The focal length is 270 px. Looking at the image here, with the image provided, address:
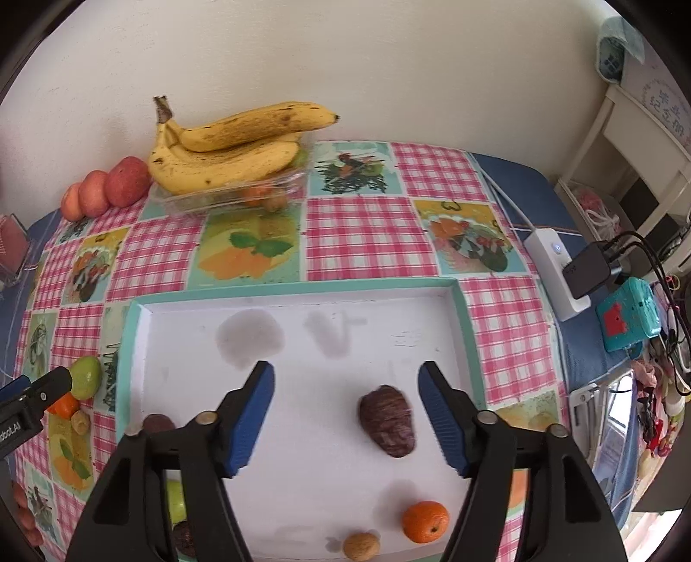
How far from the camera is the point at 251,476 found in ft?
0.524

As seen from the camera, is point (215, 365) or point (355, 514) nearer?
point (355, 514)

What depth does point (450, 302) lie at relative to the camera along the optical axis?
0.709 ft

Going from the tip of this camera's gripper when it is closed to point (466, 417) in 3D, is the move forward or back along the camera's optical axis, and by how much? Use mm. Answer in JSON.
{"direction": "back", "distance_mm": 59}

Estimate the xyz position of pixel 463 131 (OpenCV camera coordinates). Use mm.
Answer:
(191, -267, 335)

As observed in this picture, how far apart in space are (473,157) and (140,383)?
537mm

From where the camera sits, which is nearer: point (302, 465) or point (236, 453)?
point (236, 453)

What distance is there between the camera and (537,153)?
1.158 ft

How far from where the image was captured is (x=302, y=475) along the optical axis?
164 millimetres

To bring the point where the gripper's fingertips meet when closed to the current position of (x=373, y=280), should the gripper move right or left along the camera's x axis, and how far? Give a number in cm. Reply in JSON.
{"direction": "right", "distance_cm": 2.1}

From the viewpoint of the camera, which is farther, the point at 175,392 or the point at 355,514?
the point at 175,392

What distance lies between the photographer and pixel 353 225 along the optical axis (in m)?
0.266

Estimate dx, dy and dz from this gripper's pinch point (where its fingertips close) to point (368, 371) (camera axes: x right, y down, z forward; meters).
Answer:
(0.018, 0.021, 0.071)

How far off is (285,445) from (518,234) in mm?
354

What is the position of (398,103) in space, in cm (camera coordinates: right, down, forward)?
(7.7, -27.7, 29.9)

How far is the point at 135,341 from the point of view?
0.600 feet

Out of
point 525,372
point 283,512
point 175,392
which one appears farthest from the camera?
point 525,372

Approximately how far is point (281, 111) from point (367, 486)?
13.53 inches

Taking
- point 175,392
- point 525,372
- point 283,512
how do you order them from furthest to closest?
point 525,372
point 175,392
point 283,512

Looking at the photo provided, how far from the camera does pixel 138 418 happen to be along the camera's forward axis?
0.164 metres

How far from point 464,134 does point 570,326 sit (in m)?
0.327

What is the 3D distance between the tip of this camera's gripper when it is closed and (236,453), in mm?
73

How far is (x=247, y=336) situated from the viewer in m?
0.207

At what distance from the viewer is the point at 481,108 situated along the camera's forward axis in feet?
0.967

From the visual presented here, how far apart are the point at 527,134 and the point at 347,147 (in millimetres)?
331

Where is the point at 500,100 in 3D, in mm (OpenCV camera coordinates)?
(245, -309, 275)

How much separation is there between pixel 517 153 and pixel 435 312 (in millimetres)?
393
